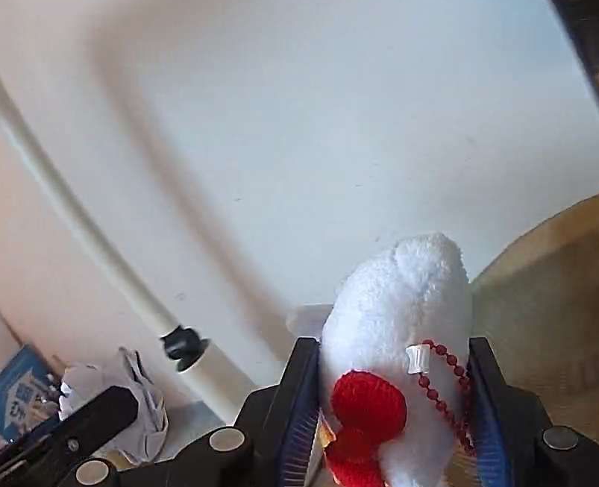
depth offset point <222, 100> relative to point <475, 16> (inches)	3.4
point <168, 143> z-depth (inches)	14.6
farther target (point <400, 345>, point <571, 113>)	point <571, 113>
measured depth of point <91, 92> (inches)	14.6
